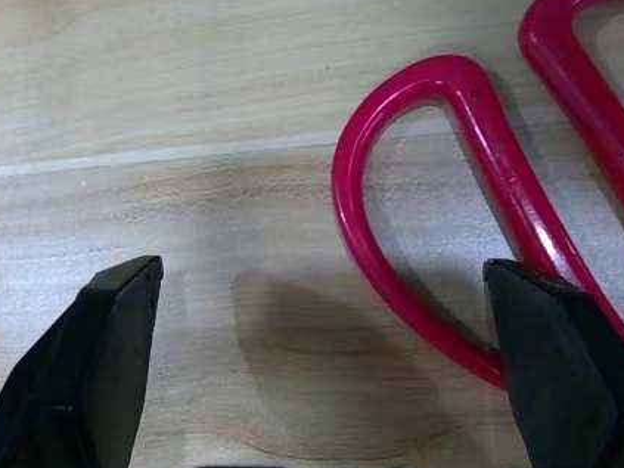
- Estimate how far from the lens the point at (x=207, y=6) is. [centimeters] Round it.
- approx. 15 centimeters
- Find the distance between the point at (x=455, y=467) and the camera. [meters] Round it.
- approx. 0.12 meters
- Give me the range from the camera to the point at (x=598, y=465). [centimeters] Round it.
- approx. 8 centimeters
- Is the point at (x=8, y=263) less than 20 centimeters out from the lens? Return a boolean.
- true
